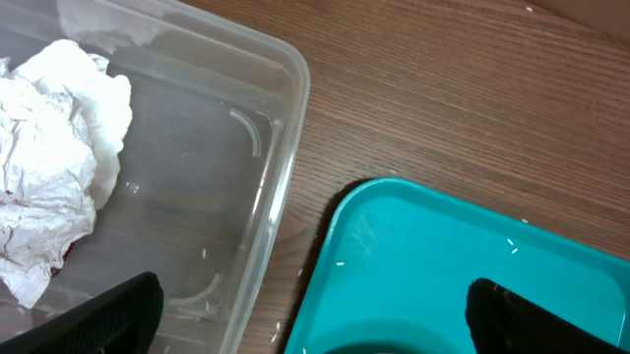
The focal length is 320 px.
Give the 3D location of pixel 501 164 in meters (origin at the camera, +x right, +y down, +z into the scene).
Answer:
(0.163, -0.012, 0.279)

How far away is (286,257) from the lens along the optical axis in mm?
248

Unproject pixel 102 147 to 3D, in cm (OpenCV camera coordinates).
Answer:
(-14.4, -2.0, 21.4)

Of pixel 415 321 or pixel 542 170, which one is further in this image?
pixel 542 170

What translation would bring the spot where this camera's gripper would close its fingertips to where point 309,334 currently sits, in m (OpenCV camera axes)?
(-0.004, 0.087, 0.150)

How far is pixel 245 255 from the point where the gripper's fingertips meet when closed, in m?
0.16

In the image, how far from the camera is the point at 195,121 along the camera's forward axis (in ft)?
0.79

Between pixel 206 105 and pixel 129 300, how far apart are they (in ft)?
0.62

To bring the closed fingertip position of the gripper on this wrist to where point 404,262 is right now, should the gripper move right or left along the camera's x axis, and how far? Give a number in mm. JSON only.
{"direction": "right", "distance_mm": 72}

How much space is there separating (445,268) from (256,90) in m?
0.21

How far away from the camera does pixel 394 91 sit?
268 mm

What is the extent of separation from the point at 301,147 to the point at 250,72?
71 millimetres

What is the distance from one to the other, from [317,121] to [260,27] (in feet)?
0.29

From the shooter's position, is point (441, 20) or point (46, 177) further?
point (441, 20)

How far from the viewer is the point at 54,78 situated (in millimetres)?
197

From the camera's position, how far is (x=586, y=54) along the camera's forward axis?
11.73 inches

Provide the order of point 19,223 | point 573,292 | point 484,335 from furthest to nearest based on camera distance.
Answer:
point 573,292 → point 19,223 → point 484,335

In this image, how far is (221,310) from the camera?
9.27 inches

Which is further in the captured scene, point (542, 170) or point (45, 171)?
point (542, 170)

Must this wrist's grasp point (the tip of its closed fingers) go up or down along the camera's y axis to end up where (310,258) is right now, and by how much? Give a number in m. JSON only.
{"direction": "down", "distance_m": 0.029}

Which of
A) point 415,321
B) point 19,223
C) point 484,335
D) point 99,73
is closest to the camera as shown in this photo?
point 484,335

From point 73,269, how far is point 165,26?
18.9 cm

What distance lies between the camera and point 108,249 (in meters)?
0.23

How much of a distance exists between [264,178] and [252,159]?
0.66 inches

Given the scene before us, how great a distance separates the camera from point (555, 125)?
0.949 ft

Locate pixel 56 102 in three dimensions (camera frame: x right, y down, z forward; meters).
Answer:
(-0.149, -0.043, 0.181)

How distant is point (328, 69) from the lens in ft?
0.85
